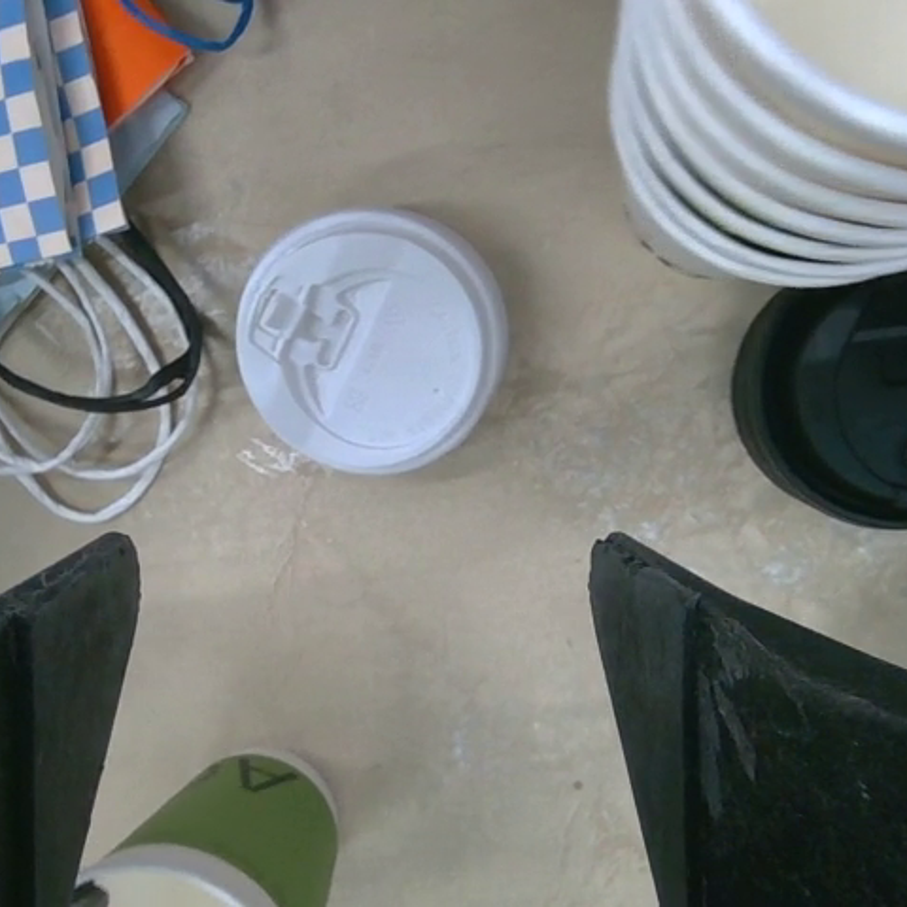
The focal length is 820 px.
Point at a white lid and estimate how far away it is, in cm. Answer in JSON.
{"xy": [371, 331], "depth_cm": 26.7}
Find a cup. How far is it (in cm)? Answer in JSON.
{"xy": [237, 841], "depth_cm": 27.0}
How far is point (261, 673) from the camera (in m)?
0.337
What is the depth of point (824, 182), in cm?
11.8
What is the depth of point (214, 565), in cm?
33.6
